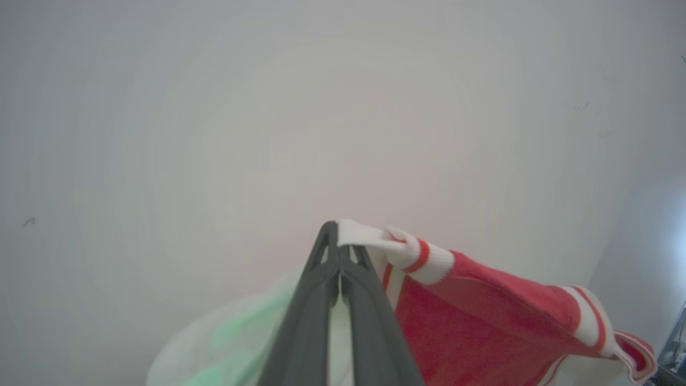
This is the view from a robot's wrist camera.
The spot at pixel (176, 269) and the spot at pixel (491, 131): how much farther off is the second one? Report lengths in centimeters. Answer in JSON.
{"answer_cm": 9.3}

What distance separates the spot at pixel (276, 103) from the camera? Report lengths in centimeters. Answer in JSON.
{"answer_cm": 24.9}

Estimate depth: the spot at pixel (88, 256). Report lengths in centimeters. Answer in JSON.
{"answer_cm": 22.6}

